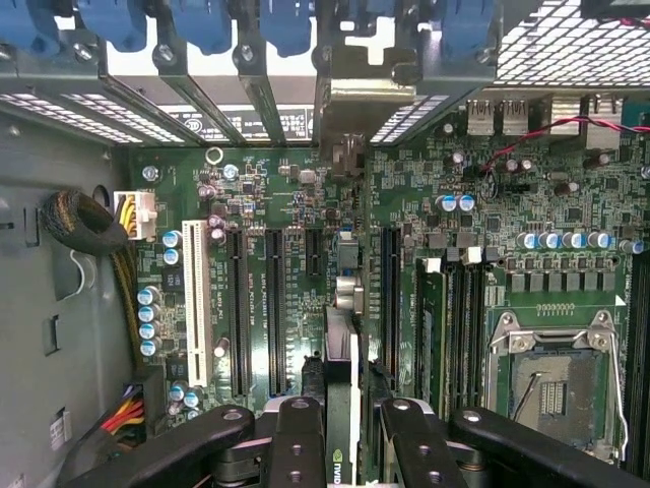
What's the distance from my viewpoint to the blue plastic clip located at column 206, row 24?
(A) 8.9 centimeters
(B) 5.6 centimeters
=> (A) 8.9 centimeters
